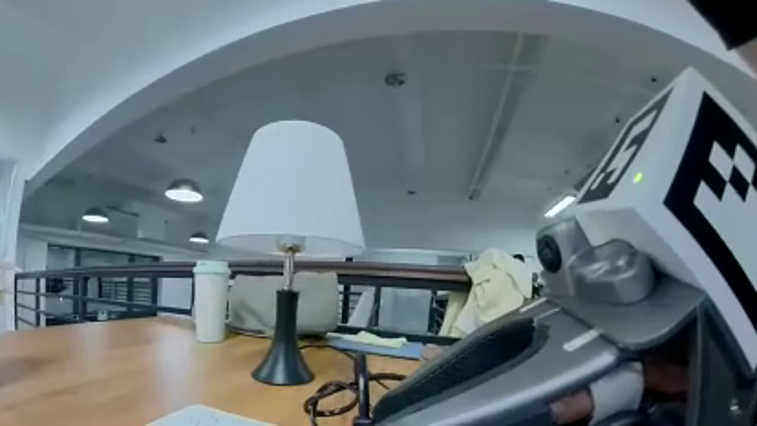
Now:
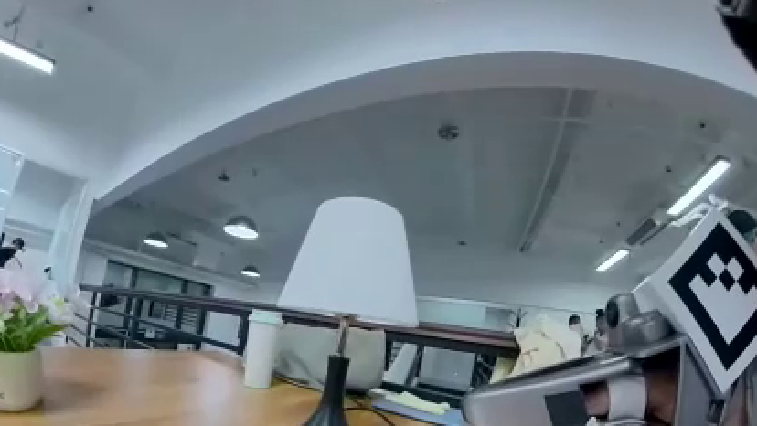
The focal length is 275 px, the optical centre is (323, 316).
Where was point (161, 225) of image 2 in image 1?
[99, 199]
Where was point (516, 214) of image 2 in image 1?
[465, 162]
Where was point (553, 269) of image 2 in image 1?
[502, 216]
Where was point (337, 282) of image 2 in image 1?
[275, 207]
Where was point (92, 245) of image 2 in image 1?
[29, 231]
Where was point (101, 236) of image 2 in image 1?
[37, 220]
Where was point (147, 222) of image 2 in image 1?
[84, 197]
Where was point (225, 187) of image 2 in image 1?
[163, 149]
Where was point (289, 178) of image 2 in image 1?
[230, 134]
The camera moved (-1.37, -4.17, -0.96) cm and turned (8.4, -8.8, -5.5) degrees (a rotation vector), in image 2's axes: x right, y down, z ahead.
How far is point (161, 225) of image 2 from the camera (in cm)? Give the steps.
In image 1: (99, 199)
Lens distortion: too large to triangulate
Depth ≈ 512.5 cm
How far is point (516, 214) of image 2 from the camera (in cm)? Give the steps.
In image 1: (465, 162)
Lens distortion: too large to triangulate
Depth ≈ 364.8 cm
